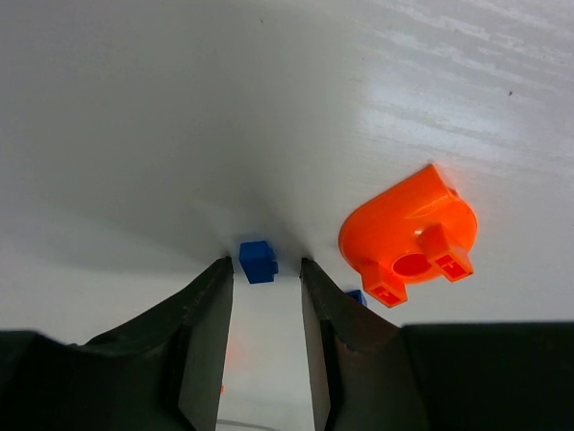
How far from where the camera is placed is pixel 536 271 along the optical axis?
146 millimetres

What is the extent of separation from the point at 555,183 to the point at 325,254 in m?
0.077

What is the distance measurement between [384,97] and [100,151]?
0.273 ft

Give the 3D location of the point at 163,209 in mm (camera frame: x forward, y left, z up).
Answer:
(129, 42, 2)

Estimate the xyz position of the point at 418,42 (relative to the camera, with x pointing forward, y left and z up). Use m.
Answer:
(0.088, -0.031, 0.040)

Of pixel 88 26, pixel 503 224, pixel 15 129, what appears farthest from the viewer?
pixel 503 224

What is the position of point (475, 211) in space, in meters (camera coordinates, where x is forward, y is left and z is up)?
(0.125, -0.062, 0.001)

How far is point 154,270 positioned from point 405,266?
0.323 feet

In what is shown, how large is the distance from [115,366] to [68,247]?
0.373ft

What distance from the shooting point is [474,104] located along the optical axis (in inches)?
3.87

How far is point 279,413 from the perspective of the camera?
0.882 feet

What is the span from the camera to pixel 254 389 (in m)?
0.239

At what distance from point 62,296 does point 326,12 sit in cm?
16.3

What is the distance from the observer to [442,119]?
102 millimetres

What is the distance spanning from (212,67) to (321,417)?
0.090 meters

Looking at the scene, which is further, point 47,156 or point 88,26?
point 47,156

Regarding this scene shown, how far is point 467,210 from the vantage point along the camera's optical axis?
0.398ft

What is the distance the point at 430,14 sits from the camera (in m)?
0.084

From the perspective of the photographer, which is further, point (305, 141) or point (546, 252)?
point (546, 252)

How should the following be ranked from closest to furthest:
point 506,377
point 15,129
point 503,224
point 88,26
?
point 506,377
point 88,26
point 15,129
point 503,224

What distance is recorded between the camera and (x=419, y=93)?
0.318 feet

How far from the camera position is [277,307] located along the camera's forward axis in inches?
6.68
